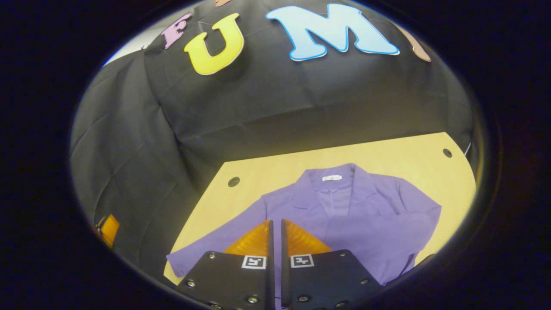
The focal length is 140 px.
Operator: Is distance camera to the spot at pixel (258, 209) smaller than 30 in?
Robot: Yes
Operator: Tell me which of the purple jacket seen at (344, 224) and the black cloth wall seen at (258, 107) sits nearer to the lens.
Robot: The purple jacket
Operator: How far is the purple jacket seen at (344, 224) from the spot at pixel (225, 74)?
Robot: About 24.1 in
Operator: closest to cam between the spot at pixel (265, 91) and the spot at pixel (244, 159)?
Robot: The spot at pixel (265, 91)
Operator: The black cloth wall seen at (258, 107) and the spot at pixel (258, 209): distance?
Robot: About 14.8 in
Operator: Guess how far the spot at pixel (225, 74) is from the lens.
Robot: About 15.2 in
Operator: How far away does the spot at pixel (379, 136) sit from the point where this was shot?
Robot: About 16.3 in
